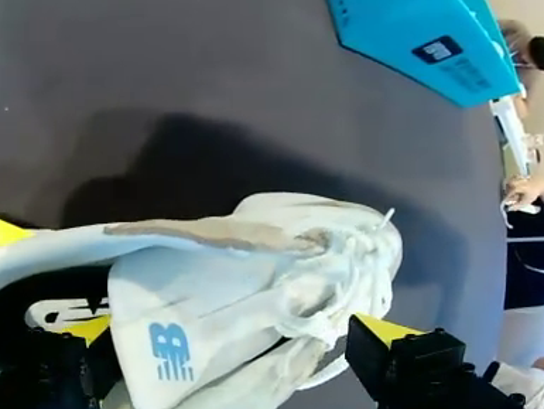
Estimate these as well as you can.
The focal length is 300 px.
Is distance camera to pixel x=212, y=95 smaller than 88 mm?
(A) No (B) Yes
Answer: (A) No
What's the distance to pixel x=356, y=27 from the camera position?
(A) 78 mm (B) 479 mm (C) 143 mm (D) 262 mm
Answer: (D) 262 mm
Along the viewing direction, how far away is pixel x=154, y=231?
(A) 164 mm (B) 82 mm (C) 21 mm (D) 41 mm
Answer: (B) 82 mm
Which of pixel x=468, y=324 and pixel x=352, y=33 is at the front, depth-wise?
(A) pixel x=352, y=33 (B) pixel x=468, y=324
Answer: (A) pixel x=352, y=33
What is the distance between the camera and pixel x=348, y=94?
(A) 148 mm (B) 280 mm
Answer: (B) 280 mm
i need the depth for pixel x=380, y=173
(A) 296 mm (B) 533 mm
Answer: (A) 296 mm
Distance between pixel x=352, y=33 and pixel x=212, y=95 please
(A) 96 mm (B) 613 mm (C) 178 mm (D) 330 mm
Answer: (C) 178 mm
